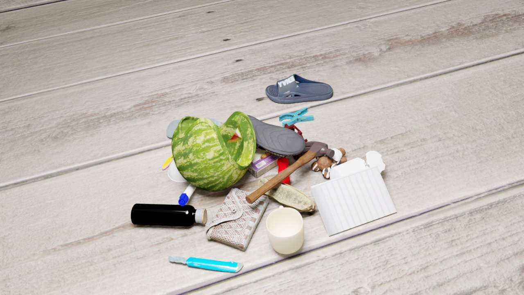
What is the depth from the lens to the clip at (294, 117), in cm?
139.7
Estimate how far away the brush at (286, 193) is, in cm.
110.0
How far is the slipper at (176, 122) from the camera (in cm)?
133.5
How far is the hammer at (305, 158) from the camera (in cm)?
110.6
